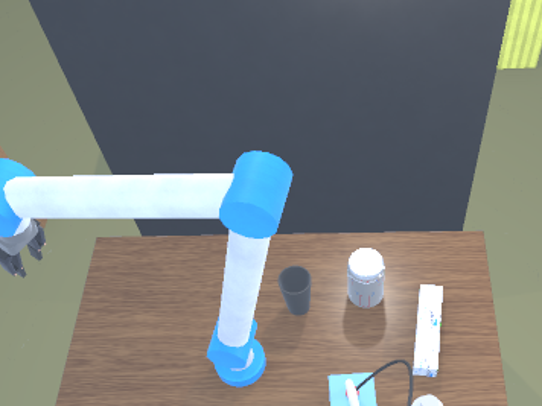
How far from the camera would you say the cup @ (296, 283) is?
1.43 metres.
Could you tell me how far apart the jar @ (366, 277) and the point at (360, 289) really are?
0.05 metres.
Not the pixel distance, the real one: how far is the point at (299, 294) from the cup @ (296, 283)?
0.08 metres.
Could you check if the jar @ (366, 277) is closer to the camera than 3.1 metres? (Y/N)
Y.
